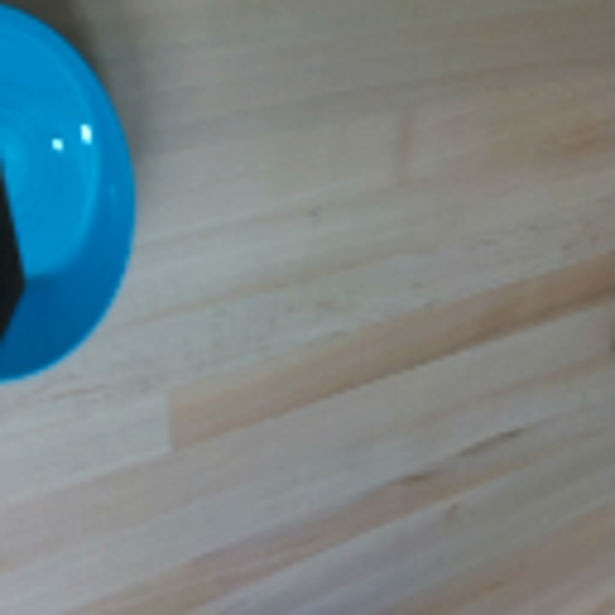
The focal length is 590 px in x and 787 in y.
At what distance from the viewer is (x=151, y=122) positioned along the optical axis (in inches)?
12.32

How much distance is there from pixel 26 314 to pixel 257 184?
0.134 m

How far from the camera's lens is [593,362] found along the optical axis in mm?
513

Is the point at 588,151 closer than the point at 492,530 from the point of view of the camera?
Yes

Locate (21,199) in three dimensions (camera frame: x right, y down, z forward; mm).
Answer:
(-145, -40, 304)

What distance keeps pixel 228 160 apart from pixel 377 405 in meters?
0.184

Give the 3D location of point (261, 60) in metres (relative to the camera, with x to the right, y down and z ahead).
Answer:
(-0.025, -0.100, 0.323)

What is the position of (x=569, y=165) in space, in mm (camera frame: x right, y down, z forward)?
(186, -75, 427)

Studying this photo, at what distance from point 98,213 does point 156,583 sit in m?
0.211

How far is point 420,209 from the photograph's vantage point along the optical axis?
393 mm

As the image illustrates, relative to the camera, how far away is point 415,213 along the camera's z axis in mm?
393

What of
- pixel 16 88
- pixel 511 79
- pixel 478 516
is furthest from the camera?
pixel 478 516

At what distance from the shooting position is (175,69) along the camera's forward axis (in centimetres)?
30.9

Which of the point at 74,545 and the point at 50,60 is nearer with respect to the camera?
the point at 50,60

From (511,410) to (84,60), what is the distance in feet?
1.246

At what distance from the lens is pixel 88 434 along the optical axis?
362 millimetres

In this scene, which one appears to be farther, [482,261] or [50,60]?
[482,261]

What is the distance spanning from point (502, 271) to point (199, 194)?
0.231 meters

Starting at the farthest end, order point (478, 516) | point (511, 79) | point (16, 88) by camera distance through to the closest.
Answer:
point (478, 516), point (511, 79), point (16, 88)

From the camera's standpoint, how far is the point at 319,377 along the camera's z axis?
411 mm

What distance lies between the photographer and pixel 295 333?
1.285 feet

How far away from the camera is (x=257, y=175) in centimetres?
34.4

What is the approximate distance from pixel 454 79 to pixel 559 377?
236 mm
